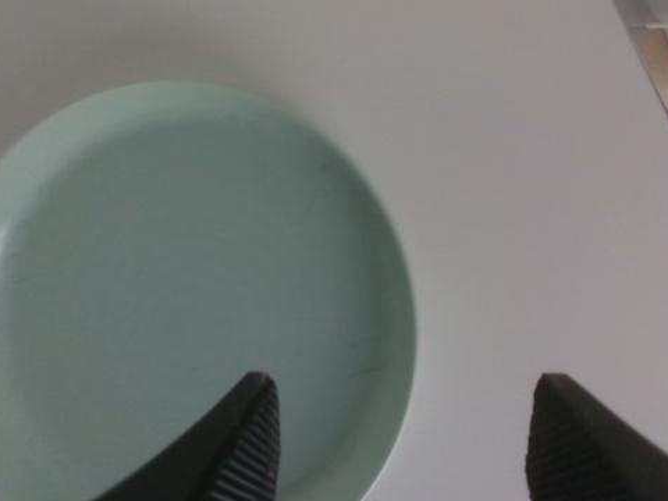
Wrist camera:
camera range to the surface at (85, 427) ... 26.9 cm
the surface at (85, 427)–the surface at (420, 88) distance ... 19.3 cm
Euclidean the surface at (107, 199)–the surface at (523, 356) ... 17.2 cm
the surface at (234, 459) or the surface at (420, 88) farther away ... the surface at (420, 88)
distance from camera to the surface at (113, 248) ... 25.7 cm
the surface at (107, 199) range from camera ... 25.6 cm
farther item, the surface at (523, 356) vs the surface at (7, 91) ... the surface at (7, 91)
